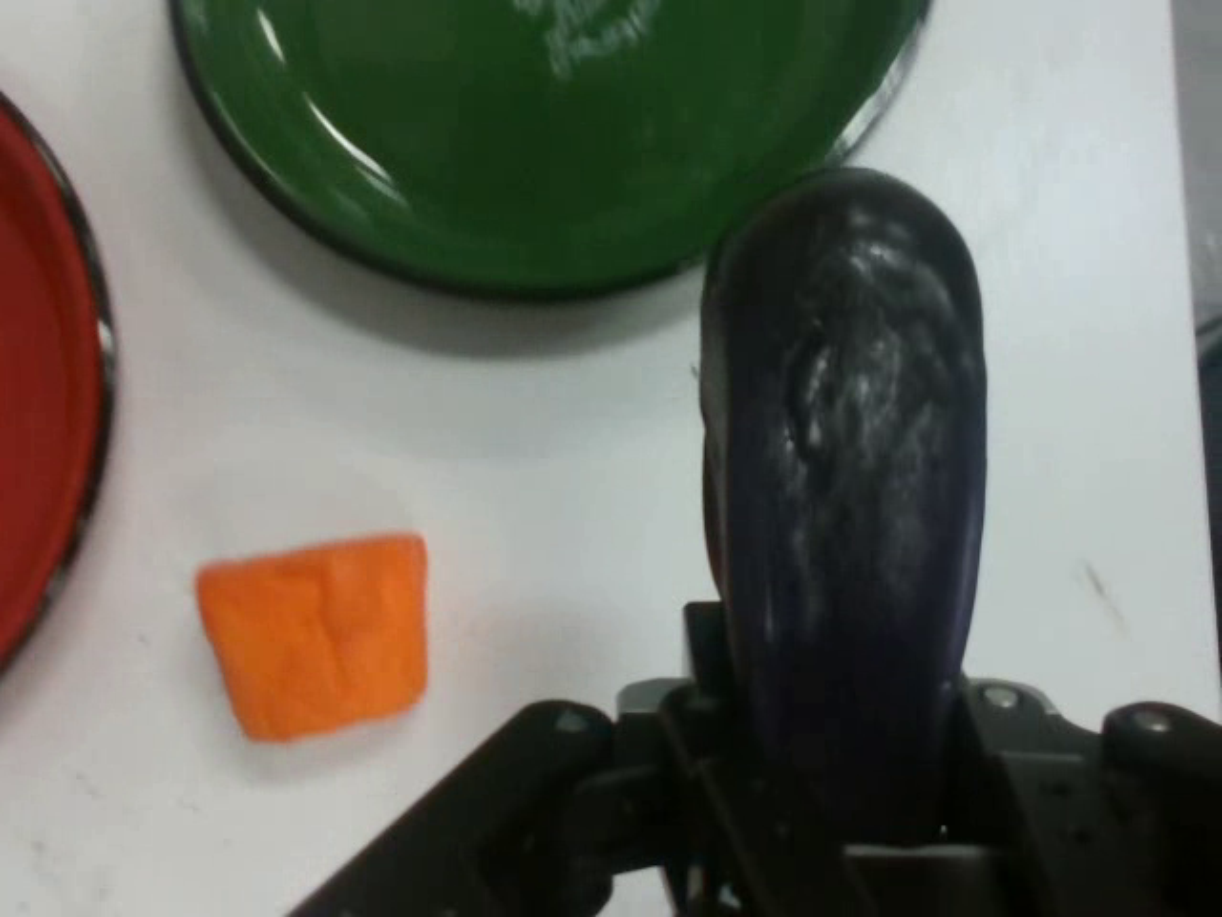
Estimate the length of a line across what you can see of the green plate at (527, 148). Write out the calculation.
True size ≈ 16.9 cm
Edges: (228, 148), (846, 148)
Size in pixels = 846 - 228 = 618 px
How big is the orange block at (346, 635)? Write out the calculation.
True size ≈ 5.3 cm
Edges: (219, 657), (424, 623)
Size in pixels = √((424 - 219)² + (657 - 623)²) = 208 px
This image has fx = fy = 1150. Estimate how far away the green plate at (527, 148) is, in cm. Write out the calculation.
Depth = focal length · true size / size in pixels = 1150 · 16.9 / 618 = 31.4 cm
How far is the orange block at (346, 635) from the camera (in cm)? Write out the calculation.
Depth = focal length · true size / size in pixels = 1150 · 5.3 / 208 = 29.3 cm
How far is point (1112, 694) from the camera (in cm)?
31.3
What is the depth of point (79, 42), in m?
0.362
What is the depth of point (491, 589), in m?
0.329
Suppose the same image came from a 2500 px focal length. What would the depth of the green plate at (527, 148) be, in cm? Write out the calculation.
Depth = focal length · true size / size in pixels = 2500 · 16.9 / 618 = 68.4 cm
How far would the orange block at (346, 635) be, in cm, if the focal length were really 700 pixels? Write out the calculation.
Depth = focal length · true size / size in pixels = 700 · 5.3 / 208 = 17.8 cm
